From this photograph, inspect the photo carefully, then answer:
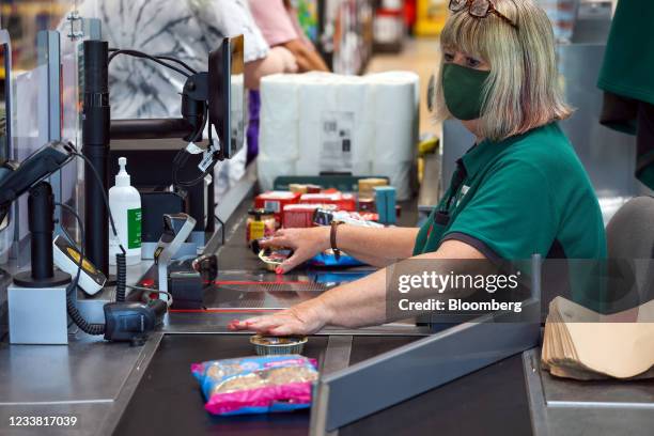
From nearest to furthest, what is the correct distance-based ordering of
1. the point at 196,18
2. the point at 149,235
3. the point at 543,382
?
the point at 543,382 < the point at 149,235 < the point at 196,18

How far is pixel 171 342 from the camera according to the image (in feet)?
7.84

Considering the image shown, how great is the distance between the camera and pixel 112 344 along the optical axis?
2.37 m

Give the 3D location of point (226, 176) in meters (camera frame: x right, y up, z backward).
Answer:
(-0.42, 0.17, -4.60)

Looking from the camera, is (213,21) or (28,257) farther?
(213,21)

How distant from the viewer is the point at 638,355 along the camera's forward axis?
2.08m

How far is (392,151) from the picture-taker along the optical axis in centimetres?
433

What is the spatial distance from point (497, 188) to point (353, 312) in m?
0.42

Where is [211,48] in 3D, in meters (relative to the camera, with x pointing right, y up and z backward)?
(-0.46, 0.67, -4.31)

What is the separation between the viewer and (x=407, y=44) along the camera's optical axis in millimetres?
18078

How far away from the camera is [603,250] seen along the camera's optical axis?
99.7 inches

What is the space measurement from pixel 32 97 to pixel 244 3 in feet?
5.75

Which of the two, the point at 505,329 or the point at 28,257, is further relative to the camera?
the point at 28,257

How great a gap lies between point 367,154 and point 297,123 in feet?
1.00

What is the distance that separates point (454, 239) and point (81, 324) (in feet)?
2.74

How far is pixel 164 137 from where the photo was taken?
312cm

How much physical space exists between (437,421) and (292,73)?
3.43 meters

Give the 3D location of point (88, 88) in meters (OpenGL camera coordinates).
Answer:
(-0.55, 0.30, -2.54)

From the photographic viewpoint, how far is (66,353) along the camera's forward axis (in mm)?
2312

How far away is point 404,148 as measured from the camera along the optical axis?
432 cm

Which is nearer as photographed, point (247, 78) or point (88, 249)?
point (88, 249)

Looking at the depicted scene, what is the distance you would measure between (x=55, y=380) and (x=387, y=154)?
239cm

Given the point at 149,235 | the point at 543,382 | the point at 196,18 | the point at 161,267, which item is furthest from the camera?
the point at 196,18
